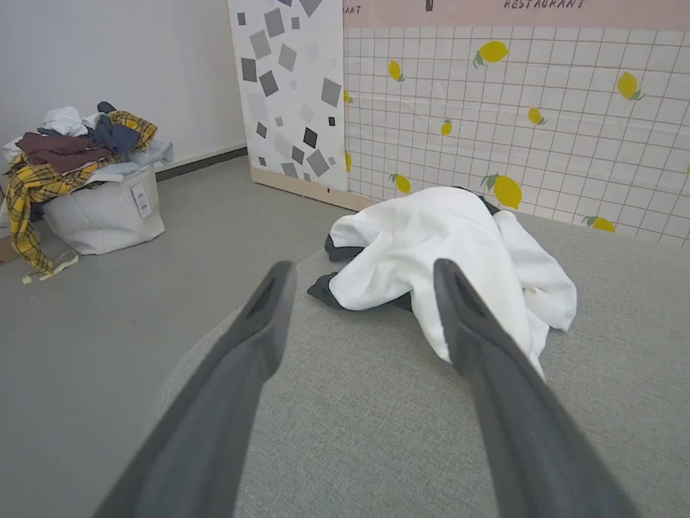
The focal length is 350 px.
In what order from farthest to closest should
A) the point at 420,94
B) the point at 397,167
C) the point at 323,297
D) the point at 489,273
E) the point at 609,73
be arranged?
the point at 397,167
the point at 420,94
the point at 609,73
the point at 323,297
the point at 489,273

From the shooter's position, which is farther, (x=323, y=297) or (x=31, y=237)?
(x=31, y=237)

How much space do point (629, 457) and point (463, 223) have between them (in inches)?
7.52

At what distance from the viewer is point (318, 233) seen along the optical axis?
1260mm

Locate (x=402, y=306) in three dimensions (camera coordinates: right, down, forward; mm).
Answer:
(55, 45, 339)

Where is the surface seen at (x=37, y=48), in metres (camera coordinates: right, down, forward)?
(-1.119, -0.764, 1.205)

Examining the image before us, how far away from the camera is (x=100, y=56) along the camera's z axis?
4.472 ft

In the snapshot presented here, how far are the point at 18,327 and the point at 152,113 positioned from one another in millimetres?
1086

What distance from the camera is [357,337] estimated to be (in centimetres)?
31.6

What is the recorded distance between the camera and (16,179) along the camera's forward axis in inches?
37.78

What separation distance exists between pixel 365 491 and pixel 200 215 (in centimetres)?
142.4

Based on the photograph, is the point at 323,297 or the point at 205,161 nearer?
the point at 323,297

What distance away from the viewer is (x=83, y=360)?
82.7cm

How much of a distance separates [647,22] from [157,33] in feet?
5.708

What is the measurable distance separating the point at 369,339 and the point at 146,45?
5.791 ft

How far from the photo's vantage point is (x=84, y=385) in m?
0.765

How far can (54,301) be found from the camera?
101.9 cm

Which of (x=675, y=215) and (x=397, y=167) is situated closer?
(x=675, y=215)

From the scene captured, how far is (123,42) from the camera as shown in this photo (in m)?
1.400

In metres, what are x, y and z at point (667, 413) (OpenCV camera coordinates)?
(0.224, 0.108, 0.234)

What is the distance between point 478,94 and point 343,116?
1.501 ft

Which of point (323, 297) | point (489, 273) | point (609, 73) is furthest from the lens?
point (609, 73)

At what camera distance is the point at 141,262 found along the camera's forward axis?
117.1cm
